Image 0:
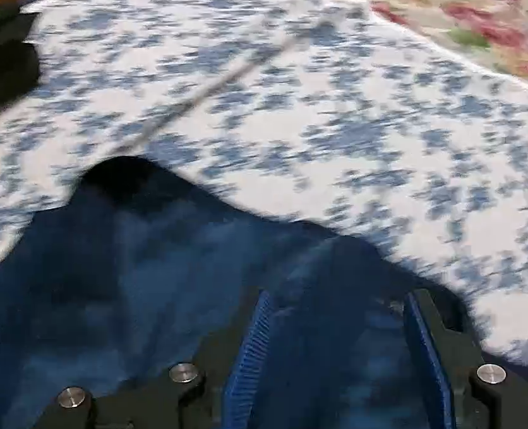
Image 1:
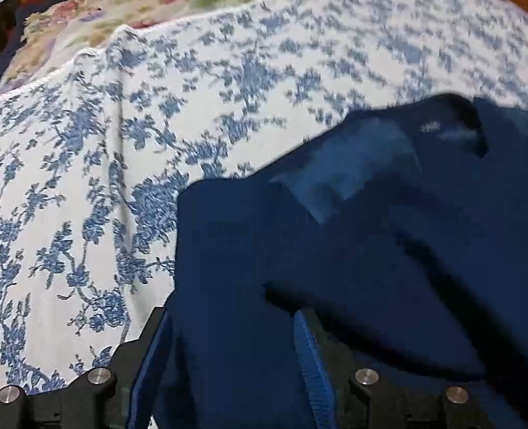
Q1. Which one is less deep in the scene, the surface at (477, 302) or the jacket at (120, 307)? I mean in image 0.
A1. The jacket at (120, 307) is closer.

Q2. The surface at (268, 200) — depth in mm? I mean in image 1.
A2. 160 mm from the camera.

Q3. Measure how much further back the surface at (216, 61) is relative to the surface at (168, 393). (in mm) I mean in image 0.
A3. 331 mm, approximately.

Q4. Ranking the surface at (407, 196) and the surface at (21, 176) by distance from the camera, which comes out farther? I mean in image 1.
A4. Probably the surface at (21, 176).

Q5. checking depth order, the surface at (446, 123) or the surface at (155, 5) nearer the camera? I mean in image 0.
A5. The closer one is the surface at (446, 123).

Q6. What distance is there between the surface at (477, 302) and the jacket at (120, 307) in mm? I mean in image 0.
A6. Close to 247 mm.

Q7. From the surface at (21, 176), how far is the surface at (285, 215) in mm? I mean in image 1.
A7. I'd say 271 mm.

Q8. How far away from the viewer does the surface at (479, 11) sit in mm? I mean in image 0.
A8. It's 711 mm away.

